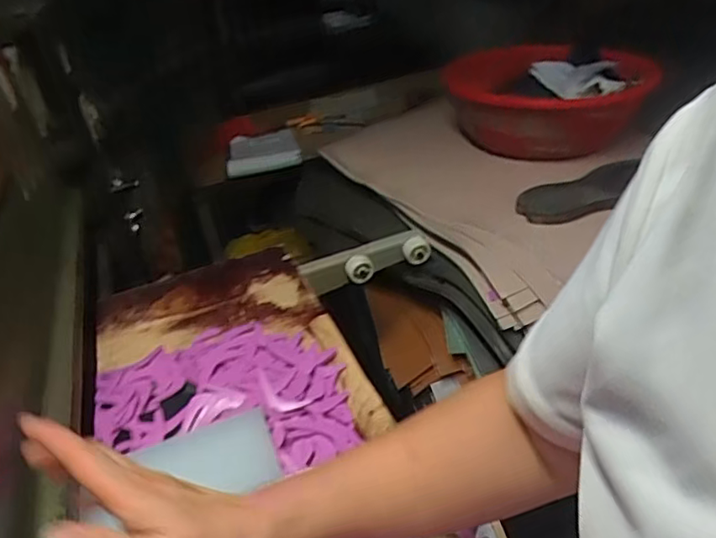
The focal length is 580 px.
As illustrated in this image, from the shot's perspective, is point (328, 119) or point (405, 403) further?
point (328, 119)

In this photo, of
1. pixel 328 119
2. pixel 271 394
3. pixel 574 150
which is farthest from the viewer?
pixel 328 119

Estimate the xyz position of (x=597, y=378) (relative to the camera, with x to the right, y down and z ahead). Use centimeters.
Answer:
(10.3, 4.7, 24.7)

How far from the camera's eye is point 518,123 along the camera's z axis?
100.7 centimetres

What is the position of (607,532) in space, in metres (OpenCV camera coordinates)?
(0.105, 0.111, 0.242)

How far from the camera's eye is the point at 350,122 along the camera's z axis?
6.419 ft

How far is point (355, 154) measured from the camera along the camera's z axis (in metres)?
1.24

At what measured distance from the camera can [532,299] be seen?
2.726 feet

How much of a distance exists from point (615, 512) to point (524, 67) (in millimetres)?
1111

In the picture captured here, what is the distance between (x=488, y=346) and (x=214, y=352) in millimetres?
447

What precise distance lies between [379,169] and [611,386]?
1.06 meters

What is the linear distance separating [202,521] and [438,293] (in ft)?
2.17

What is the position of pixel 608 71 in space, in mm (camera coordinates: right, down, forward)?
(448, -353, 1033)

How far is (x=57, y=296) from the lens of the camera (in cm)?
74.7

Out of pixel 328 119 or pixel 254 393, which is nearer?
pixel 254 393

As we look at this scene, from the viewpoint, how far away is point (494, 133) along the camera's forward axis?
105.3 cm

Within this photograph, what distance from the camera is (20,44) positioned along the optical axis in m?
0.88

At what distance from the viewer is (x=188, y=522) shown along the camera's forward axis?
317mm

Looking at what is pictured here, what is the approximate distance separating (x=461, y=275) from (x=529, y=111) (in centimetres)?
31.1

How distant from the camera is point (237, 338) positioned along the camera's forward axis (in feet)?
2.42

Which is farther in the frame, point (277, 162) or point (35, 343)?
point (277, 162)

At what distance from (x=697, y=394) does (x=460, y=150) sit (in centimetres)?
121.0

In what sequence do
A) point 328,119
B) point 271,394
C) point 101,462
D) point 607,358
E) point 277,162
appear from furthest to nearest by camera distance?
point 328,119
point 277,162
point 271,394
point 101,462
point 607,358
